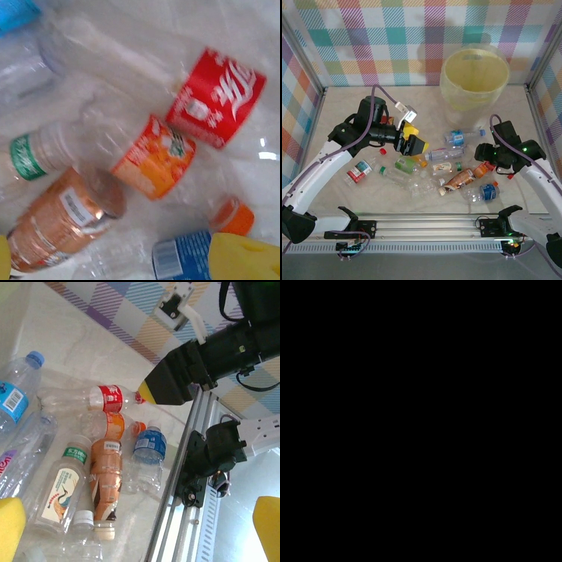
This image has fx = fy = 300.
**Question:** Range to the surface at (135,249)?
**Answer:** 27.0 centimetres.

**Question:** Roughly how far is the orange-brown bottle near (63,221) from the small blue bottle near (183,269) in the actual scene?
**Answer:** 9.0 centimetres.

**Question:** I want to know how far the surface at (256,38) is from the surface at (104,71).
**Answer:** 12.7 centimetres.

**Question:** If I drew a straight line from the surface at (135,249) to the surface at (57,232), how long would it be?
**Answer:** 8.6 centimetres.

